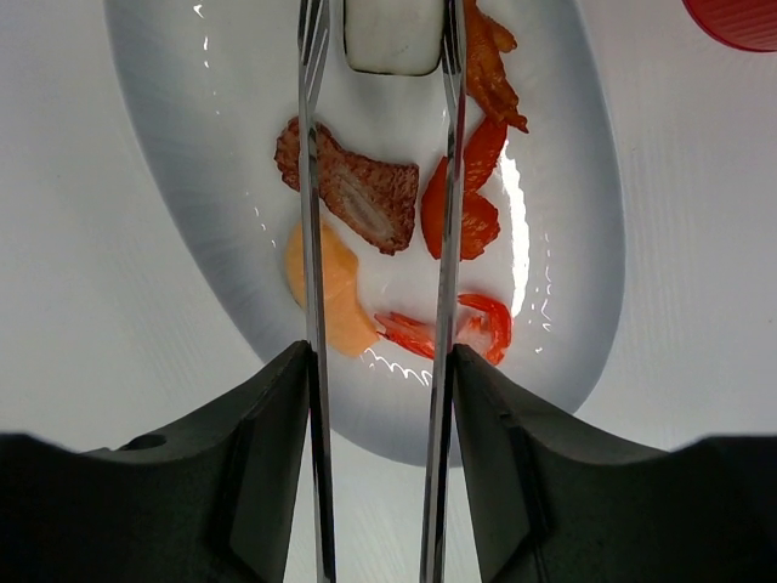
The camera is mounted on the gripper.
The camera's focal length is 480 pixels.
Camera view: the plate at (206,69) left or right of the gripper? left
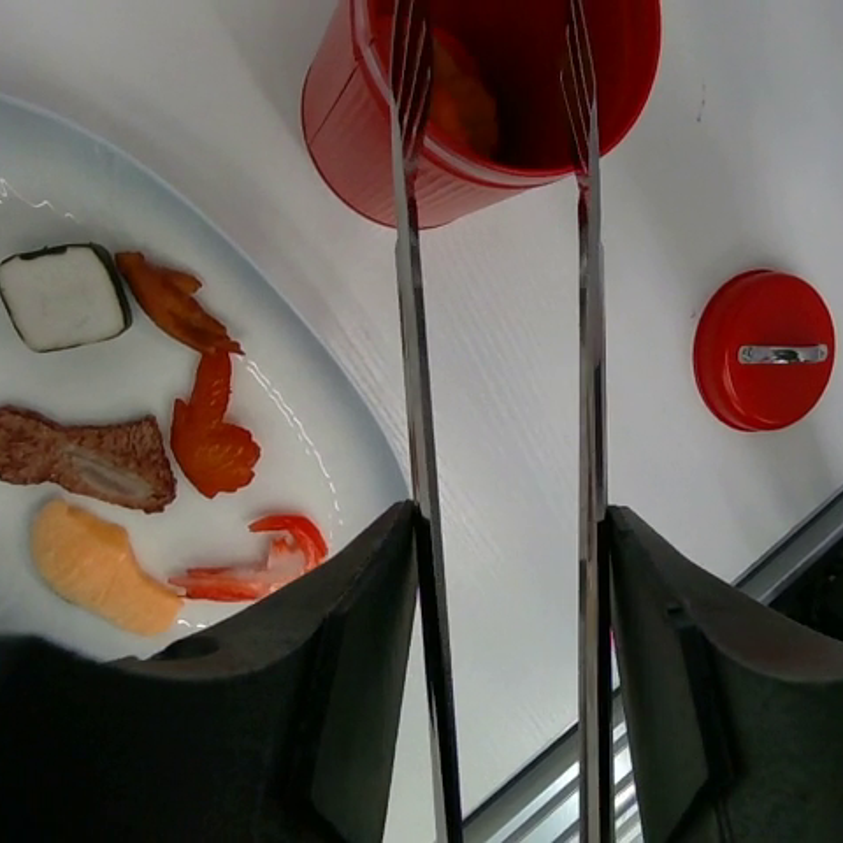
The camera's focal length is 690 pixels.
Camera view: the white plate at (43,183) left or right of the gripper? left
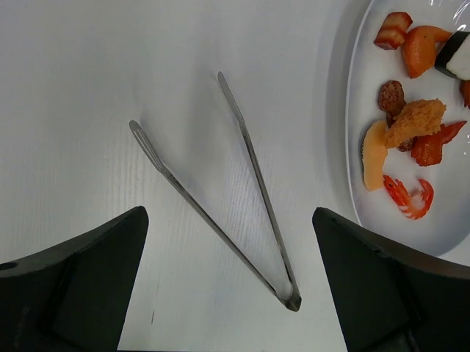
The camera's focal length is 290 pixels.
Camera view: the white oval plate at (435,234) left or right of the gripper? right
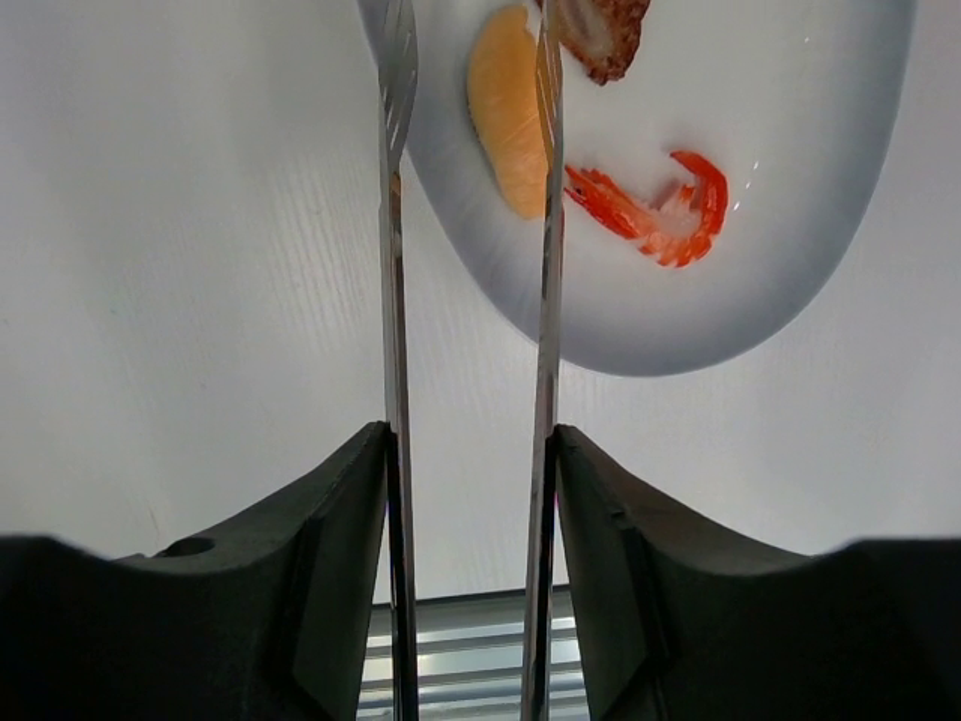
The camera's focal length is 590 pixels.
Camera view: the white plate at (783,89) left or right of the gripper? right
